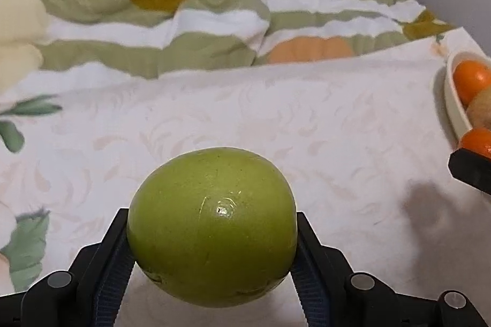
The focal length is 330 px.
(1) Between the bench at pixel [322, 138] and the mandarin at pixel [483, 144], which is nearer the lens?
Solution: the mandarin
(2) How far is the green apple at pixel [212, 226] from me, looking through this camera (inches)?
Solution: about 3.2 inches
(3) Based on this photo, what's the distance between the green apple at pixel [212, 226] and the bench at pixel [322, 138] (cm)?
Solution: about 18.3 centimetres
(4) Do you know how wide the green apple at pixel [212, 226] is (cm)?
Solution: about 5.1 centimetres
